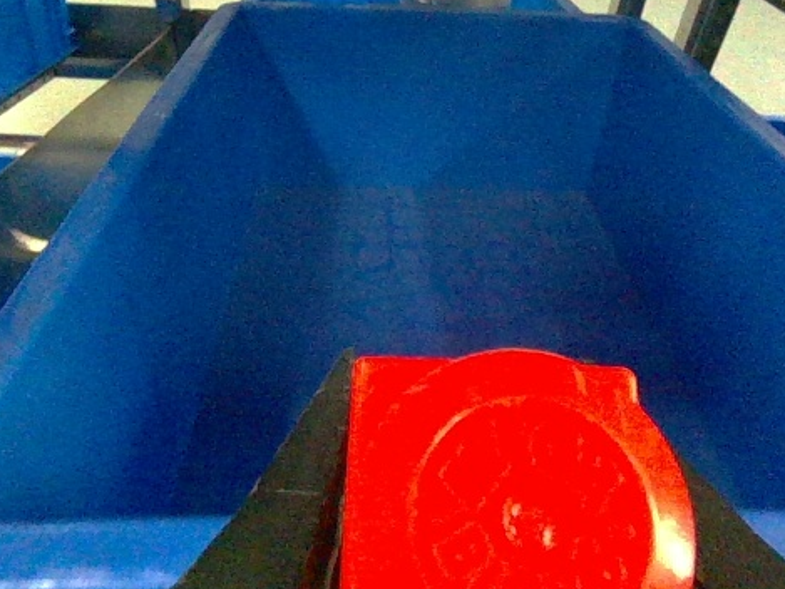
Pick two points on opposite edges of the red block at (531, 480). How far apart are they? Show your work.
Physical size ≈ 3.4 cm
Opposite edges: (345, 480), (683, 480)
Size in pixels = 683 - 345 = 338 px
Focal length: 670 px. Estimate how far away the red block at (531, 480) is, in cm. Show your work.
Depth = focal length × physical size / size in pixels = 670 × 3.4 / 338 = 6.7 cm
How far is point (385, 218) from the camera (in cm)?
60.0
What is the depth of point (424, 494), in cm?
6.5
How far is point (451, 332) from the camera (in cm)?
48.5
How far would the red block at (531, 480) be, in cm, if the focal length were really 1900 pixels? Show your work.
Depth = focal length × physical size / size in pixels = 1900 × 3.4 / 338 = 19.1 cm
